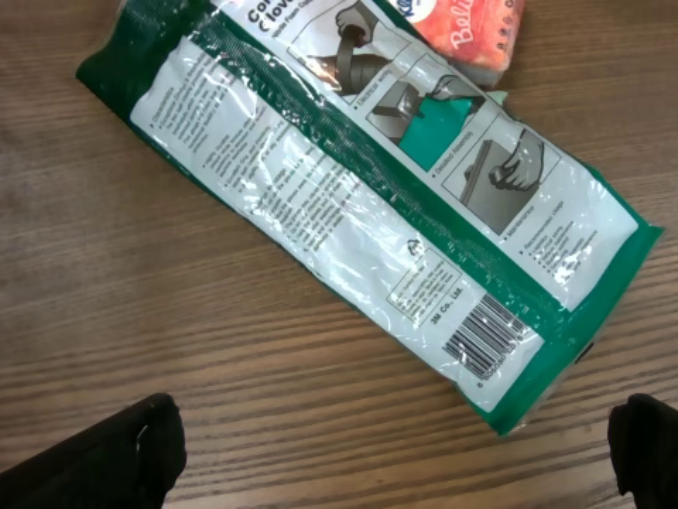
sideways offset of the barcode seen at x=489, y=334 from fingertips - right: 0.043 m
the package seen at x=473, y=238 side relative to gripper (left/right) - right
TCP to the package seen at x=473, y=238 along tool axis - 0.135 m
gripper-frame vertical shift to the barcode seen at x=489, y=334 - down: 0.065 m
